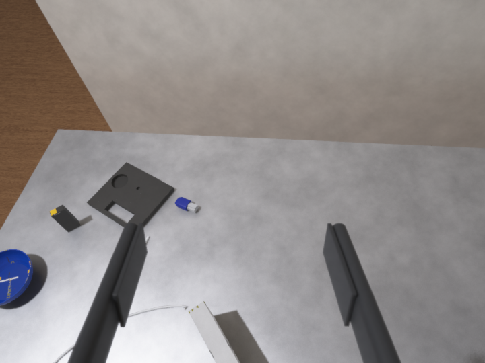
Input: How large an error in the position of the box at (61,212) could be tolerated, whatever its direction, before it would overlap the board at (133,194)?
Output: 3.1 cm
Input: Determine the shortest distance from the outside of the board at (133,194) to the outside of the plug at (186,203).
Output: 2.2 cm
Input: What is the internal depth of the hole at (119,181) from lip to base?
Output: 0.7 cm
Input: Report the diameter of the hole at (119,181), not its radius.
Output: 3.0 cm
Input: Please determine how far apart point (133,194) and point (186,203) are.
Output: 9.9 cm
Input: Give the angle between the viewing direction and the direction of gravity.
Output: 35°
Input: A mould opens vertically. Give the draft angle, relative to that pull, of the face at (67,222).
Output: 0°
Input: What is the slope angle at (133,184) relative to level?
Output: 1°
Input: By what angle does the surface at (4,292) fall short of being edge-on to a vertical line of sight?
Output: 90°
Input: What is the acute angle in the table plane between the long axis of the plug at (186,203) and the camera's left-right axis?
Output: 28°
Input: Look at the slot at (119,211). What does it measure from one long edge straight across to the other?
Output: 2.0 cm
